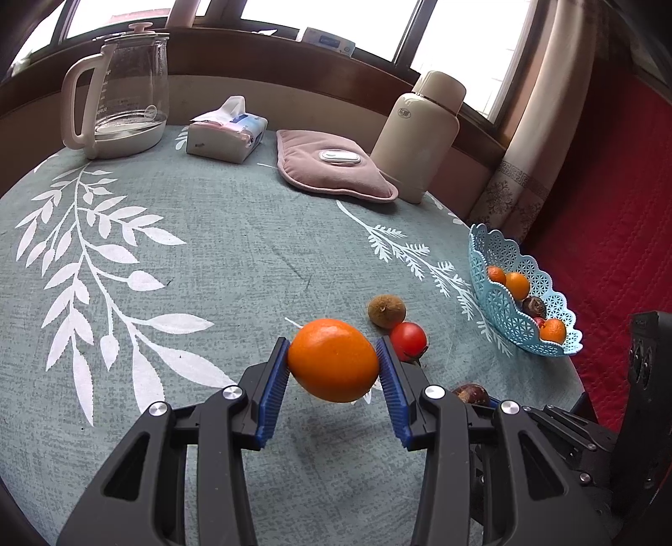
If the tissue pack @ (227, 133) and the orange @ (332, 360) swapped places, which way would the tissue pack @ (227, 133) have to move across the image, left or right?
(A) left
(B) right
(B) right
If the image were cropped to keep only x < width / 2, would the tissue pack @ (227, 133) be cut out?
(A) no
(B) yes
(A) no
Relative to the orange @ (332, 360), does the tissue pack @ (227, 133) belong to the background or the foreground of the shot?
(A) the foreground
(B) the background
(B) the background
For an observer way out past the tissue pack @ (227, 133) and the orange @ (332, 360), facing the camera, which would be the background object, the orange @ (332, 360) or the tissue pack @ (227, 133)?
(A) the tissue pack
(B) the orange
(B) the orange
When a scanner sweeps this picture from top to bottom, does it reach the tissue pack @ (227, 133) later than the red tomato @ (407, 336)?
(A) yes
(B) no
(B) no
